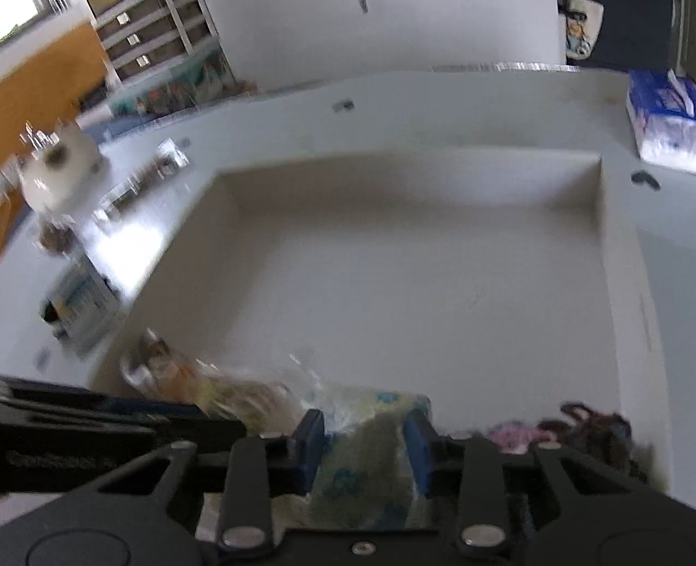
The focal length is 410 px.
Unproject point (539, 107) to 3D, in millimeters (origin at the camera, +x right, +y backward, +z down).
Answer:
(206, -383, -198)

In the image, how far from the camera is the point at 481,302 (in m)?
0.25

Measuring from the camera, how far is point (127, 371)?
0.783 ft

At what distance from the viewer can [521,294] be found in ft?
0.79

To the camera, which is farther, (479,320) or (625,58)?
(625,58)

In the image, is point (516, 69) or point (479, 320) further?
point (516, 69)

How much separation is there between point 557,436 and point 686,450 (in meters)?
0.10

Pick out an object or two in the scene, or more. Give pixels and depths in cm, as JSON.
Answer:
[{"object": "white figurine", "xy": [57, 174], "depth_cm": 59.0}, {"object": "box", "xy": [414, 267], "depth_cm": 27.8}, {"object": "yellow printed cloth", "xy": [364, 465], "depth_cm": 12.5}]

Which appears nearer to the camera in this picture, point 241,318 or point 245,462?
point 245,462

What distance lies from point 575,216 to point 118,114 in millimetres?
1483

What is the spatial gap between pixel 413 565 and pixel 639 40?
1540mm

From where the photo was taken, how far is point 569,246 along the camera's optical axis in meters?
0.25

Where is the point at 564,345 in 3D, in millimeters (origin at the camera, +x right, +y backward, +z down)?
(125, -211, 34)

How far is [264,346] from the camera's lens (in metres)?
0.27

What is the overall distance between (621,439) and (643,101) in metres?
0.32

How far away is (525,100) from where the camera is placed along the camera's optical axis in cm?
39.9

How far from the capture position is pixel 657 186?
26.9cm

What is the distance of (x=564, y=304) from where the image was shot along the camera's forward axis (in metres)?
0.23
